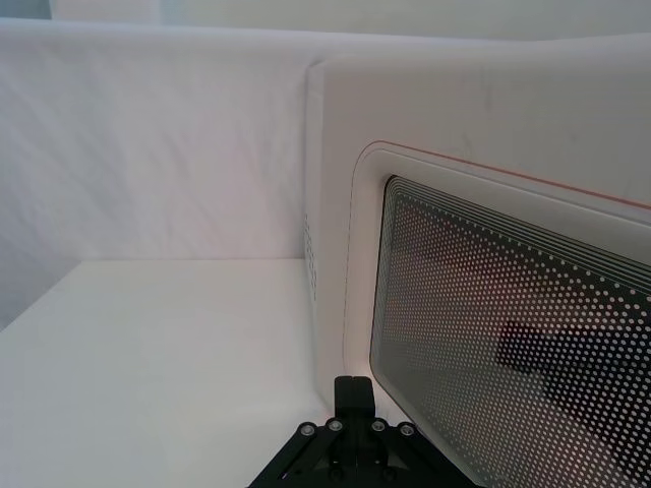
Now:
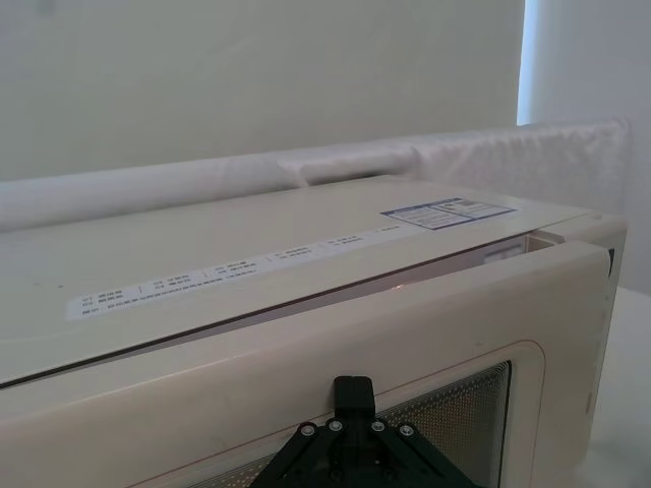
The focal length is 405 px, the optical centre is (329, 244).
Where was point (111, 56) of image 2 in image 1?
out of view
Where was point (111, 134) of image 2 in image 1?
[383, 16]
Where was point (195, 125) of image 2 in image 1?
[449, 17]
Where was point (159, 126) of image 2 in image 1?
[420, 14]
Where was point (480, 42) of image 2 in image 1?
out of view
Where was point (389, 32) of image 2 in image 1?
out of view
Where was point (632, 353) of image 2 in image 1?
out of view
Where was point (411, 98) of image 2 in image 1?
out of view
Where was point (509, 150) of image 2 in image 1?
out of view
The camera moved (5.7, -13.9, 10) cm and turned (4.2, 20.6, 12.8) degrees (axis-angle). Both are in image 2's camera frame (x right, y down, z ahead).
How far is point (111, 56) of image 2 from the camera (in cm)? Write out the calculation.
Same point in image 1: out of view, so can't triangulate
Estimated depth ≈ 44.8 cm
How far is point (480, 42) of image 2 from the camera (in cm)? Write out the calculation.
Same point in image 1: out of view, so can't triangulate
Estimated depth ≈ 76.1 cm
